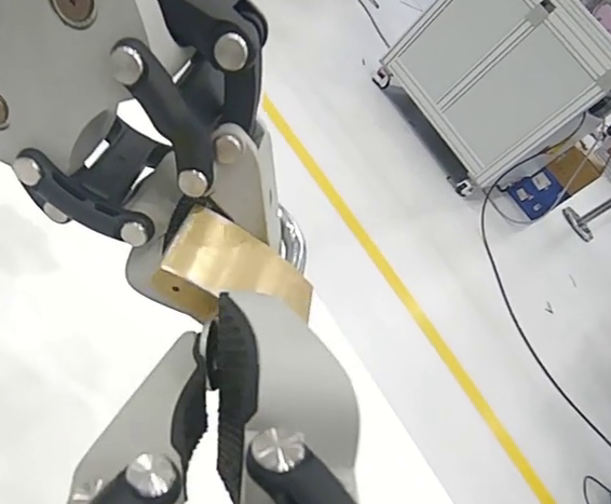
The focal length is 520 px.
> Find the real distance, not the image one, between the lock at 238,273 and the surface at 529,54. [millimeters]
3278
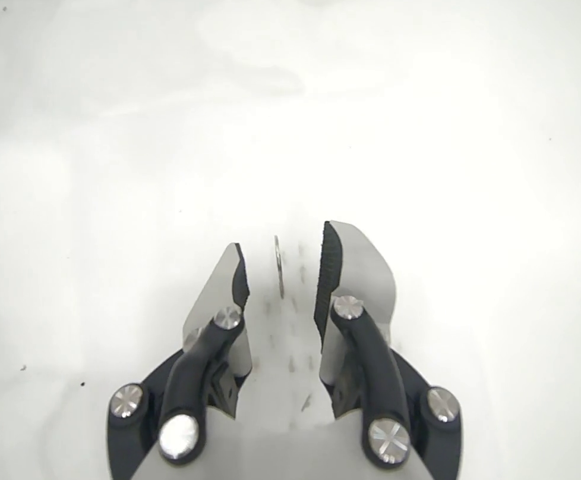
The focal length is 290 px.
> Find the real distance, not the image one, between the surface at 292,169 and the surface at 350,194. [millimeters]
35
